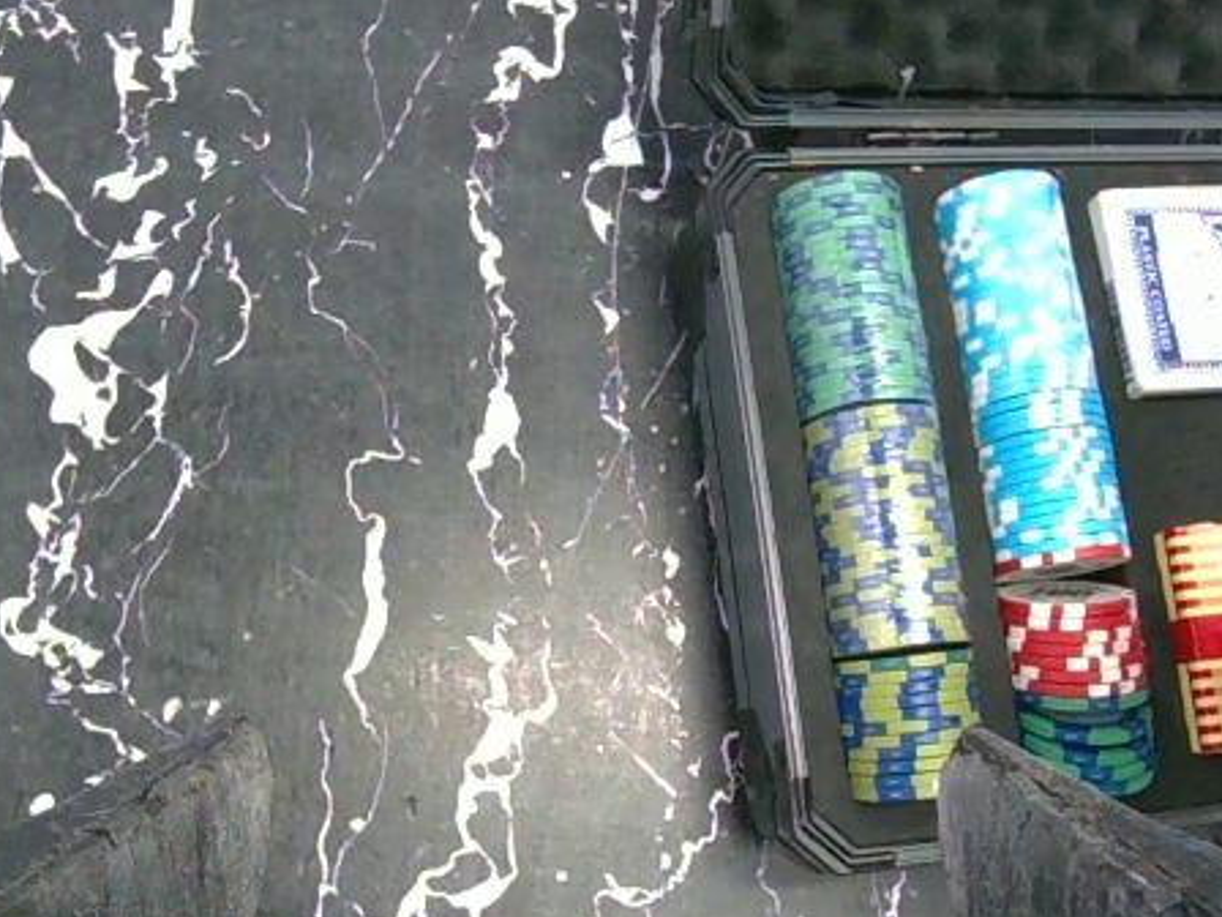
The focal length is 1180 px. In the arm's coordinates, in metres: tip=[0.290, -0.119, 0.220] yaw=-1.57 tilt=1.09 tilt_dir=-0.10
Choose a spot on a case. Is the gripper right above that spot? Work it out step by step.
Case: pixel (1122, 17)
Where the gripper would land: (476, 815)
Error right in the picture ≈ 0.189 m
Error up in the picture ≈ 0.246 m
Picture right, in the arm's axes = (cos(yaw), sin(yaw)) = (cos(-1.57), sin(-1.57)) = (0.001, -1.000)
Picture up, in the arm's axes = (-sin(yaw), cos(yaw)) = (1.000, 0.001)
Move = error right · picture right + error up · picture up = 0.189 · (0.001, -1.000) + 0.246 · (1.000, 0.001) = (0.246, -0.189) m
Target = tip + move = (0.290, -0.119) + (0.246, -0.189) = (0.536, -0.308) m
Distance to move = √(0.246² + (-0.189)²) = 0.310 m
Lined up (within 0.02 m)? 0.310 ≥ 0.02, so no
